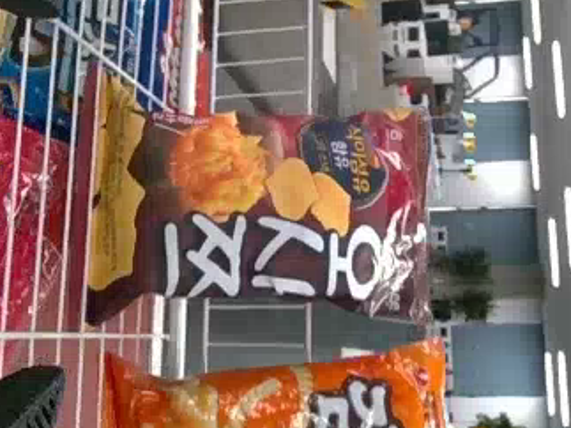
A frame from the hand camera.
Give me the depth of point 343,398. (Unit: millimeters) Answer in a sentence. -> From the lens, point 343,398 is about 433 mm away.
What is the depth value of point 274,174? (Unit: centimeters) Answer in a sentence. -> In this image, the depth of point 274,174 is roughly 43.2 cm.
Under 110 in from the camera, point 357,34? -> No
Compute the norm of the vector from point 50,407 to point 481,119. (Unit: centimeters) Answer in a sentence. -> The 3D distance between point 50,407 and point 481,119 comes to 774.8 cm.
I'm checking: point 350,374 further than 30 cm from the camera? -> Yes
